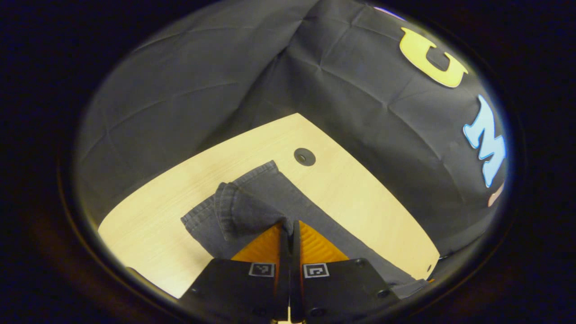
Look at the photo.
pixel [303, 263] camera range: 2.6 inches
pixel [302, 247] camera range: 3.3 inches
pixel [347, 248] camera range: 9.0 inches
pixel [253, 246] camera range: 3.4 inches
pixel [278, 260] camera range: 2.7 inches
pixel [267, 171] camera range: 11.1 inches
